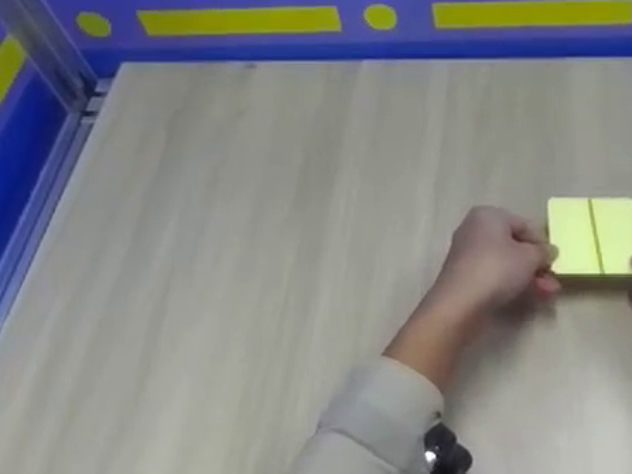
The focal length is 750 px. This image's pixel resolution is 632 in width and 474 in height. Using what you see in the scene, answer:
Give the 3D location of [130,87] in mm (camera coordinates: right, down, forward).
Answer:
(-198, -169, 927)

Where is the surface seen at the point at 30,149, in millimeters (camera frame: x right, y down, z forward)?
(-302, -98, 952)

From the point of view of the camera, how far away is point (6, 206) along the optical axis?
91.7 cm

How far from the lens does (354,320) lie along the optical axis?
2.250 feet

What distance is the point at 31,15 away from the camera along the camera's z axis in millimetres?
903

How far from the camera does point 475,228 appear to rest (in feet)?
1.888

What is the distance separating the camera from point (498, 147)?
0.754 metres

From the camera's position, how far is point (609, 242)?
61.5 centimetres

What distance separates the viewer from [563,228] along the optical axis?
63.3 centimetres

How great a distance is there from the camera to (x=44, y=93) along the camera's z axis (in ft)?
3.123

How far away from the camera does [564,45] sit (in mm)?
797
